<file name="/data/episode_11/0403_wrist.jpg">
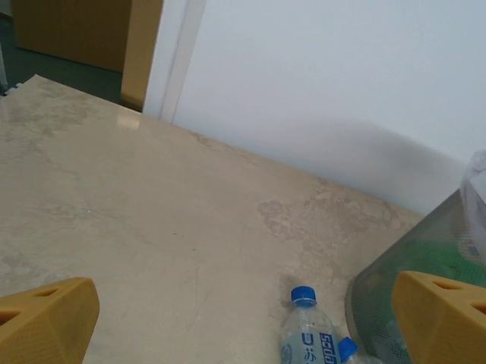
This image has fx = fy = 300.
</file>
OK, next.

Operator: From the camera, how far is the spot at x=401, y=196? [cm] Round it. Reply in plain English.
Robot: I'd say 69 cm.
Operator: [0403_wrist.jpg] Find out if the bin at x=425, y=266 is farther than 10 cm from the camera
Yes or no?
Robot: yes
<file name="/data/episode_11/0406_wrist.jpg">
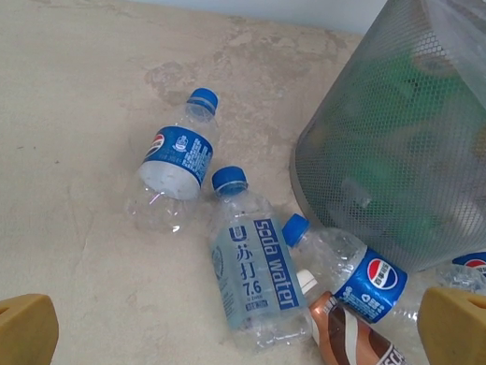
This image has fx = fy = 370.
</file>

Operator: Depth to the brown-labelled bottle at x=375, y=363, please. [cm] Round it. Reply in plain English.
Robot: About 28 cm.
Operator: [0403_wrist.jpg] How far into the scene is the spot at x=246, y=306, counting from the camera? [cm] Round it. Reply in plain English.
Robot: 39 cm.
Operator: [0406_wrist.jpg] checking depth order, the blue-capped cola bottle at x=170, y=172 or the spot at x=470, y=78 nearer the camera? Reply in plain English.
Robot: The closer one is the spot at x=470, y=78.
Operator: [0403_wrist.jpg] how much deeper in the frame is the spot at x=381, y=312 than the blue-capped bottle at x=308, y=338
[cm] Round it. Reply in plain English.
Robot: Around 5 cm, I think.
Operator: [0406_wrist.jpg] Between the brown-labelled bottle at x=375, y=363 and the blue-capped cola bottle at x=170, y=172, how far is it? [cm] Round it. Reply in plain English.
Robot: Looks like 22 cm.
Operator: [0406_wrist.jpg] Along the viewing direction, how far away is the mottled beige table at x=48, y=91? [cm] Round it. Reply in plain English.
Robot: Somewhere near 37 cm.
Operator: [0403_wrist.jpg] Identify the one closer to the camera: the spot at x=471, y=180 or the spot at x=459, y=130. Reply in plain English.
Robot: The spot at x=471, y=180 is nearer the lens.
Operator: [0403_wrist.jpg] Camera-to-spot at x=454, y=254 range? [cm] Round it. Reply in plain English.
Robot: It's 30 cm away.
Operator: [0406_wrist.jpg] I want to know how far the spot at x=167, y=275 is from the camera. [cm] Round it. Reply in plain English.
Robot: 31 cm, roughly.
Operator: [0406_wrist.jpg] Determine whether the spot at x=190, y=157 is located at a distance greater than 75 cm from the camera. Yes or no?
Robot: no
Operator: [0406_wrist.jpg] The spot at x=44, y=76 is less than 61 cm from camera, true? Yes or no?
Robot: yes
